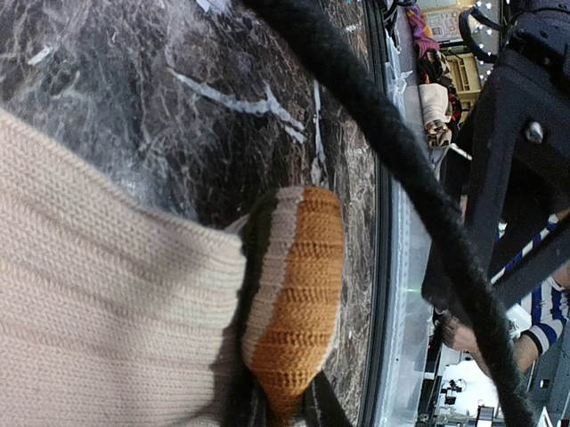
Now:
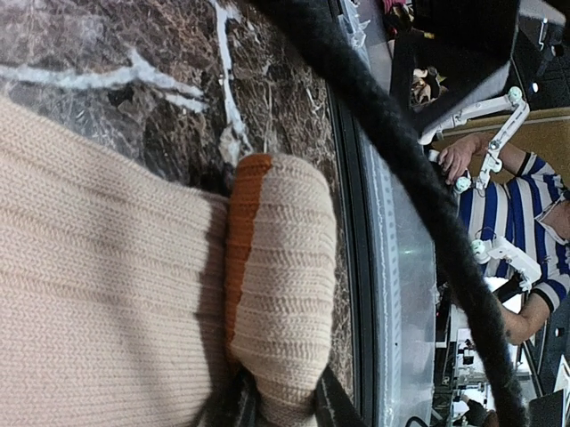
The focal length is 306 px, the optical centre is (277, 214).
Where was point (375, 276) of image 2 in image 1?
[389, 295]
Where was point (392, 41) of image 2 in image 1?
[423, 85]
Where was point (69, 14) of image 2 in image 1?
[230, 48]
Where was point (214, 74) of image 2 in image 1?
[311, 113]
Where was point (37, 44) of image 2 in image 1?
[212, 67]
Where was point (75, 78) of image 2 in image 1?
[235, 102]
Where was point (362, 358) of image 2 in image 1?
[372, 364]
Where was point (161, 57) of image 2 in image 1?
[283, 95]
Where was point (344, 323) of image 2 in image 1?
[364, 329]
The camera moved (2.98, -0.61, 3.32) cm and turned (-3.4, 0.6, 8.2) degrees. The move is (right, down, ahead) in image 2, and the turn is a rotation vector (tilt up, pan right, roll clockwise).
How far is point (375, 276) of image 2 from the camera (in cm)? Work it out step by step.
Match in image 1: (389, 295)
Lens distortion: too large to triangulate
Depth by eye ≈ 22.5 cm
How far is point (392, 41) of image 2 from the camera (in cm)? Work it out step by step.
Match in image 1: (423, 85)
Lens distortion: too large to triangulate
Depth by eye ≈ 44.7 cm
